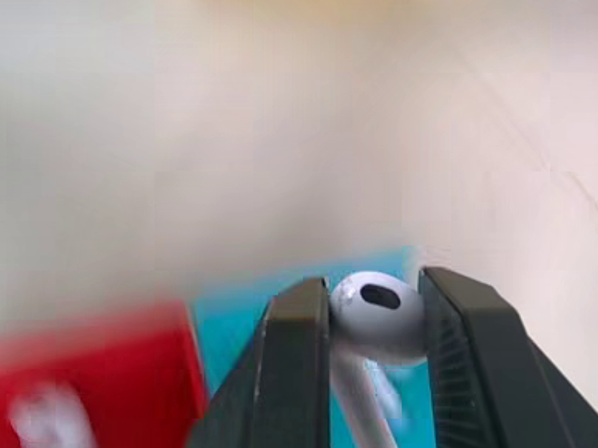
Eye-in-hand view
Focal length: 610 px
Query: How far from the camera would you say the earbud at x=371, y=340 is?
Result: I'd say 0.092 meters.
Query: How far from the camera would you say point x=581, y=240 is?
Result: I'd say 0.273 meters.
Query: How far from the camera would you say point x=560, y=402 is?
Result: I'd say 0.062 meters.
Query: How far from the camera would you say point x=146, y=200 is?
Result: I'd say 0.269 meters.
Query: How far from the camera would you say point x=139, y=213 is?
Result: I'd say 0.265 meters.
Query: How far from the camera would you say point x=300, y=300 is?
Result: I'd say 0.081 meters.
